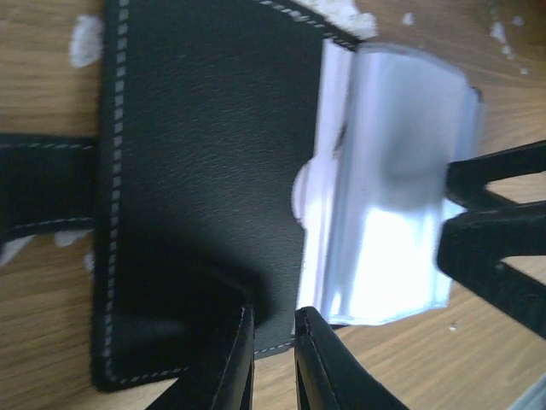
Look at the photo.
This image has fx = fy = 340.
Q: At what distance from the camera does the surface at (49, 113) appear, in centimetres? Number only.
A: 7.2
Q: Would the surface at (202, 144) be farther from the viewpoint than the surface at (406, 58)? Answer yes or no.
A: no
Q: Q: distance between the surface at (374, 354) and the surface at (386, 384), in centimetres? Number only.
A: 2.2
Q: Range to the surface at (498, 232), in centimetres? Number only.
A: 7.9
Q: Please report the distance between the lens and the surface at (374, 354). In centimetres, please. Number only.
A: 15.1
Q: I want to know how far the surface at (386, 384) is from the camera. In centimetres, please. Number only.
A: 15.9
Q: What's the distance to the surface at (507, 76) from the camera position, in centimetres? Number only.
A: 17.1
